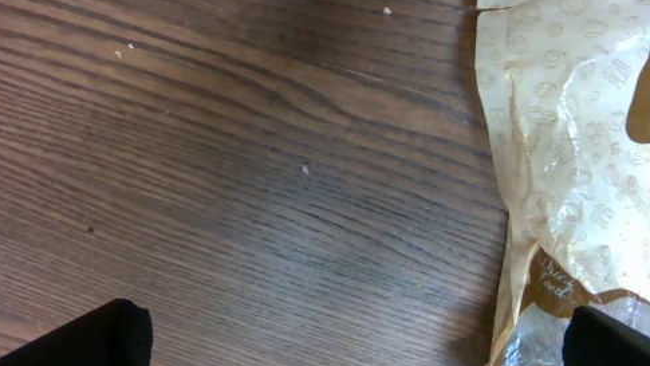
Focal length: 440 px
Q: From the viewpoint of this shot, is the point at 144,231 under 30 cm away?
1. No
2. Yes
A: 2
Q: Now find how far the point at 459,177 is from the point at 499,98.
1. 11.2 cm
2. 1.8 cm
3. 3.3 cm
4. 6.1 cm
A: 3
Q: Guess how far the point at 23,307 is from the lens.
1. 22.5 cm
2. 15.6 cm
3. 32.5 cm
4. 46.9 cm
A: 1
